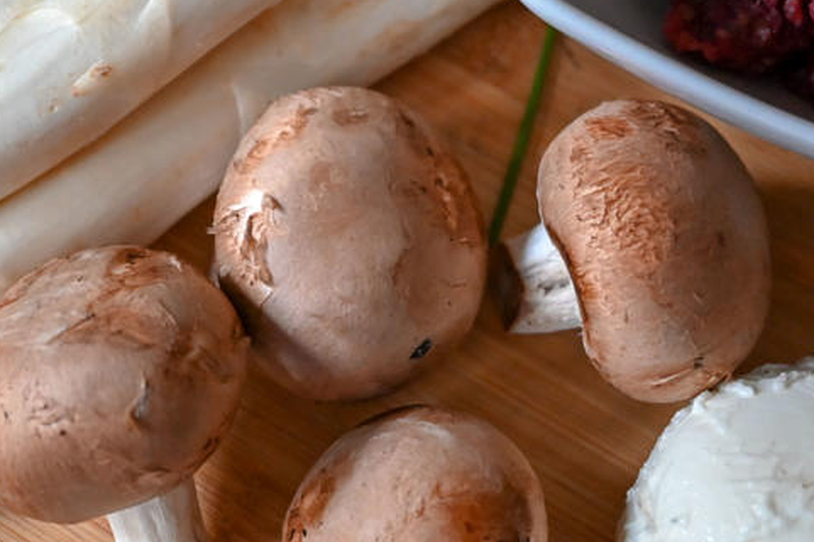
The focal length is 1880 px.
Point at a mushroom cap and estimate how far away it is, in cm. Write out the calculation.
Location: (349, 241)
Opposite edges: (324, 87), (369, 397)
Apparent size = sqrt((369 - 324)^2 + (397 - 87)^2) = 313 px
True size ≈ 4.3 cm
Depth = focal length * true size / apparent size = 1880 * 4.3 / 313 = 25.8 cm
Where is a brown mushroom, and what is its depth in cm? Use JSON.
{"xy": [105, 400], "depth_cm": 24.5}
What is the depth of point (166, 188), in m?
0.29
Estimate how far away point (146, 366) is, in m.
0.25
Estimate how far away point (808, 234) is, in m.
0.29
